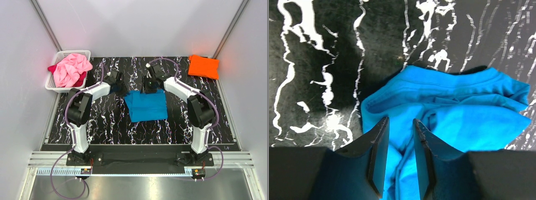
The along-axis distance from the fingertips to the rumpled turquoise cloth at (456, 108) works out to 3.3 cm.
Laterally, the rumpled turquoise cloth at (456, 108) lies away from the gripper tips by 6.3 cm right.
